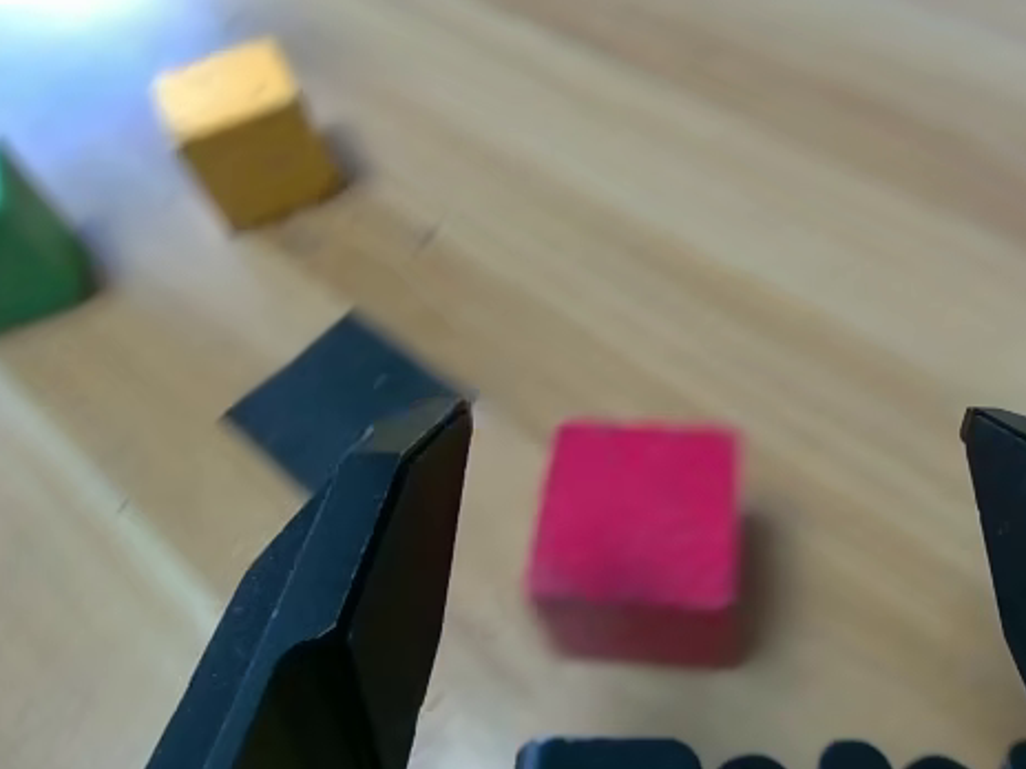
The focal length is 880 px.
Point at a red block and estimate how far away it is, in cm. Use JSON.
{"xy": [635, 564], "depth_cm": 16.3}
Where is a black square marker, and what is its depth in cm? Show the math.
Position in the image: (350, 381)
Endpoints: (273, 457), (400, 354)
Apparent size = sqrt((400 - 273)^2 + (457 - 354)^2) = 164 px
Physical size: about 4.5 cm
Distance from the camera = focal length * physical size / apparent size = 880 * 4.5 / 164 = 24.1 cm
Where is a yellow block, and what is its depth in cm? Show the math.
Position in the image: (231, 107)
Endpoints: (209, 59), (282, 215)
Apparent size = sqrt((282 - 209)^2 + (215 - 59)^2) = 172 px
Physical size: about 5.6 cm
Distance from the camera = focal length * physical size / apparent size = 880 * 5.6 / 172 = 28.7 cm
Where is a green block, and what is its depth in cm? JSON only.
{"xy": [21, 266], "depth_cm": 25.3}
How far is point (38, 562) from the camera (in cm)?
22.0
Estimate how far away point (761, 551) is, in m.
0.21
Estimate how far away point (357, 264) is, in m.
0.28
